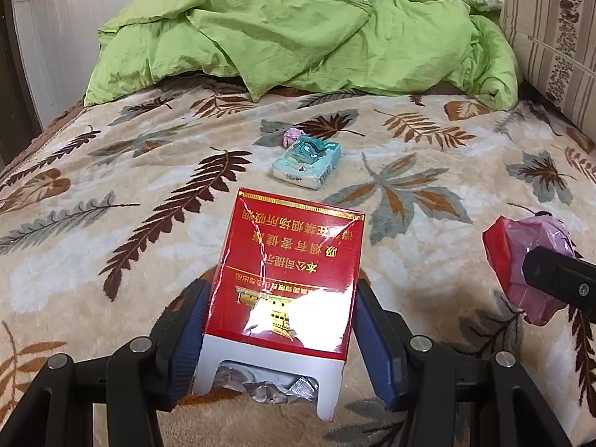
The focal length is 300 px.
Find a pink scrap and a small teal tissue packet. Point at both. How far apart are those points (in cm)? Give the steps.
Pink scrap: at (293, 134), depth: about 36.5 cm
Small teal tissue packet: at (307, 159), depth: about 32.1 cm
Offset across the image: about 4.0 cm
Depth offset = 36.5 - 32.1 = 4.4 cm
Distance = sqrt(offset across the image^2 + depth offset^2) = sqrt(4.0^2 + 4.4^2) = 5.9 cm
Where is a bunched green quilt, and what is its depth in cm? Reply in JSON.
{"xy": [282, 34], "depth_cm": 50.4}
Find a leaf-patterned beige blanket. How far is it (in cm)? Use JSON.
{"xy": [87, 234], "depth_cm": 25.2}
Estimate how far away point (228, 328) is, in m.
0.099
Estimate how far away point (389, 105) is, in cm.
51.2
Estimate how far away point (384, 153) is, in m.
0.362
